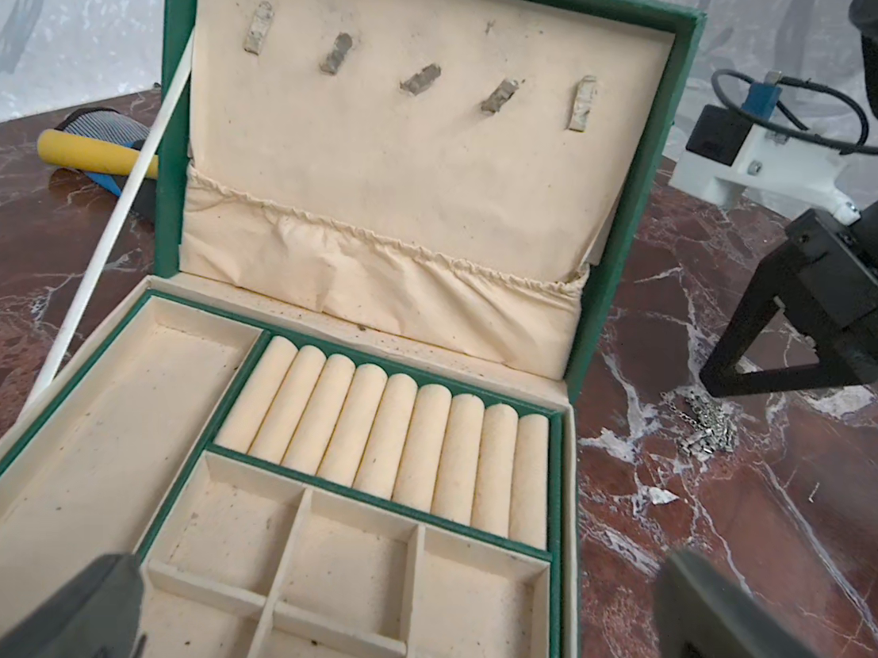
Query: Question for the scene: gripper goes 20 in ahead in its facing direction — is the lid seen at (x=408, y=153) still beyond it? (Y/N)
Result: N.
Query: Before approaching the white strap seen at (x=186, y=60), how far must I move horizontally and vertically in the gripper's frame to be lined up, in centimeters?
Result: 10.1 cm left and 5.9 cm up.
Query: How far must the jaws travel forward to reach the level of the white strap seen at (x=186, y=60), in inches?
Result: ~8.5 in.
